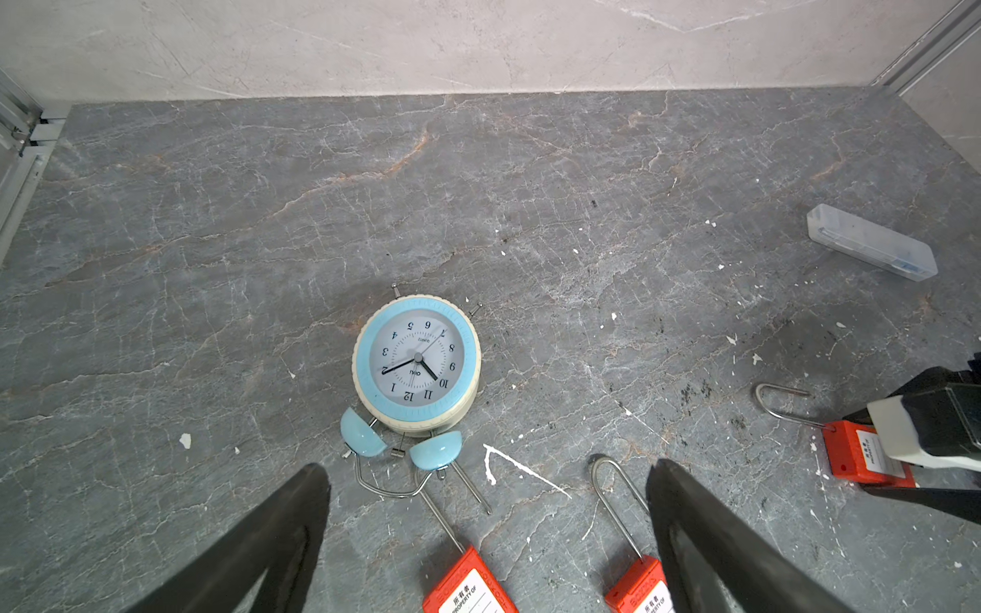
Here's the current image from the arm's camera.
Question: fingertips to the clock seen at 417,360, forward component along the tool axis only in metres?
Answer: 0.118 meters

Question: Which way to the clock seen at 417,360 from the tool tip, left or right?
Answer: left

